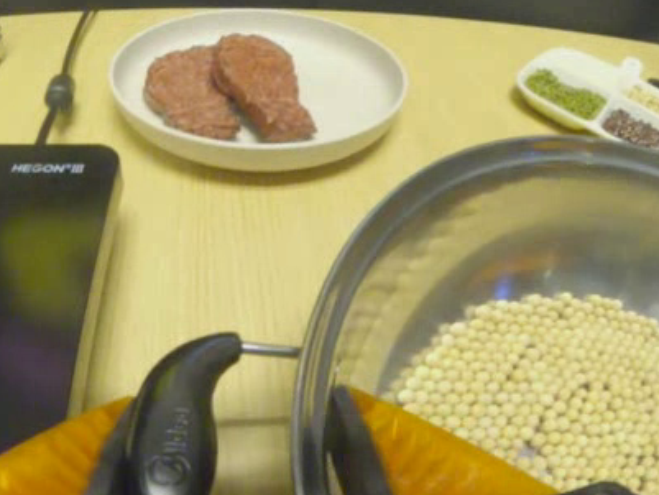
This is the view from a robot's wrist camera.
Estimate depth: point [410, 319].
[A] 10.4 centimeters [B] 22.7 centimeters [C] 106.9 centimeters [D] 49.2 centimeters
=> B
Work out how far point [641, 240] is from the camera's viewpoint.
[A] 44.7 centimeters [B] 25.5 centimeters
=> B
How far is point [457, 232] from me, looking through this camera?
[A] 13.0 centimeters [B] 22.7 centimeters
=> B
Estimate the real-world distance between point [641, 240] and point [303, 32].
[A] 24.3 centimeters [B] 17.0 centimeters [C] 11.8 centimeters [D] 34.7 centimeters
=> D
